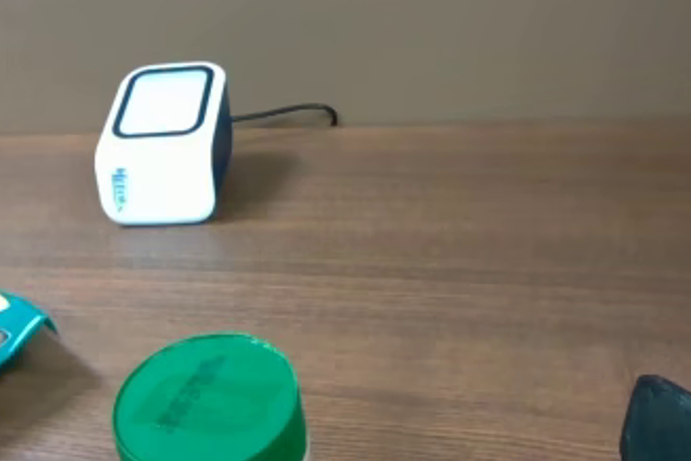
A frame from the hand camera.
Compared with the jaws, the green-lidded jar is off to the left.
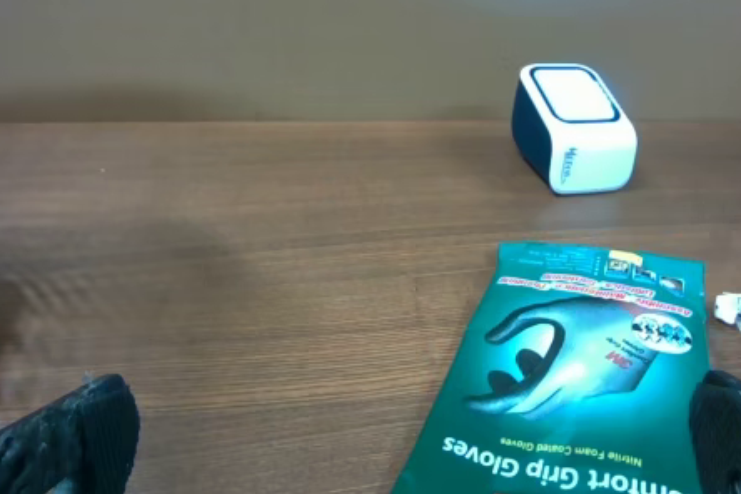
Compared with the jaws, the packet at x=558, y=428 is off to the right.
